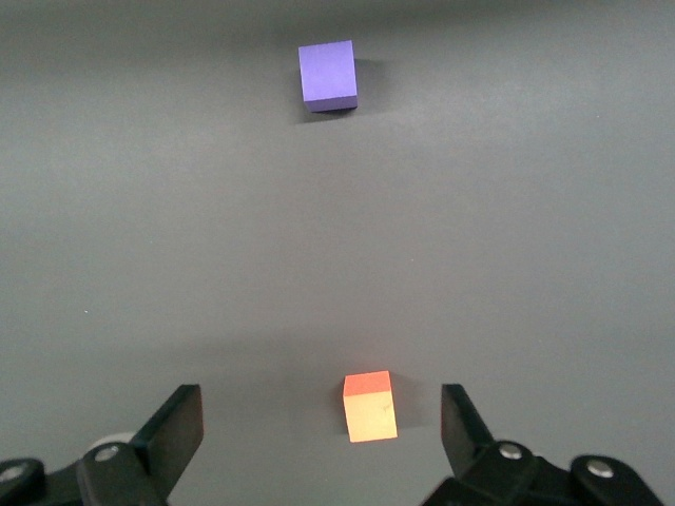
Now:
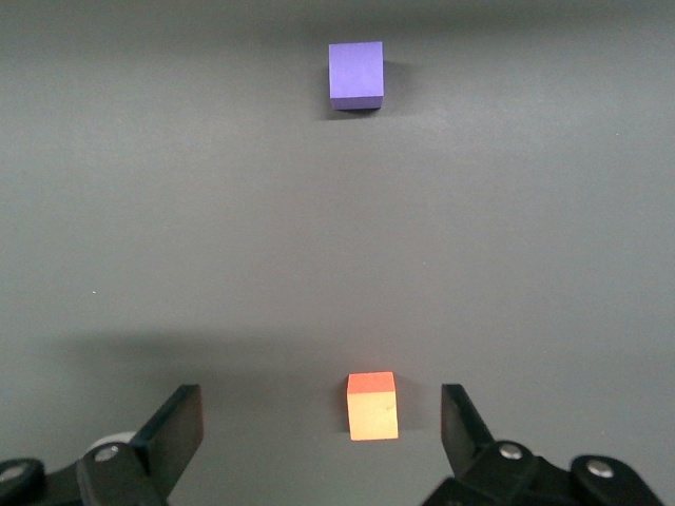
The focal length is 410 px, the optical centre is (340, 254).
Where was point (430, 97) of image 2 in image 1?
[406, 92]
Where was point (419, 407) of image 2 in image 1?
[417, 404]
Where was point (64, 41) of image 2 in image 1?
[37, 63]
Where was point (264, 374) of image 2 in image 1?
[260, 381]
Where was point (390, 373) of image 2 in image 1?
[386, 372]
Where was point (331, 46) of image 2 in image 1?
[301, 49]
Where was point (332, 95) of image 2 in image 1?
[306, 98]
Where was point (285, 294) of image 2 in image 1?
[275, 300]
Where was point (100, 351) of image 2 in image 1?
[97, 369]
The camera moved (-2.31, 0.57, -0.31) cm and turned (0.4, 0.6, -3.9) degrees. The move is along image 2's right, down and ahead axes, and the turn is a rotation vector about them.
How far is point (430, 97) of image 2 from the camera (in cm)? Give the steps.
Match in image 1: (406, 92)
Lens distortion: small
With the camera's turn undone = (406, 92) rotated by (-0.4, -0.6, 3.9) degrees = (412, 100)
Shift in x = 412 - 430 = -18 px
Pixels from centre = 412 - 340 = 72 px
Depth = (focal length * move right - pixels from centre * move ahead) / shift = (410 * (-2.31) - 72 * (-0.31)) / (-18) = (-947.1 - (-22.32)) / (-18) = -924.78 / (-18) = 51.4 cm
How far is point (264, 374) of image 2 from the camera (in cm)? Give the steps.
Match in image 1: (260, 381)
Lens distortion: small
With the camera's turn undone = (260, 381) rotated by (-0.4, -0.6, 3.9) degrees = (247, 379)
Shift in x = 247 - 264 = -17 px
Pixels from centre = 247 - 340 = -93 px
Depth = (focal length * move right - pixels from centre * move ahead) / shift = (410 * (-2.31) - (-93) * (-0.31)) / (-17) = (-947.1 - 28.83) / (-17) = -975.93 / (-17) = 57.4 cm
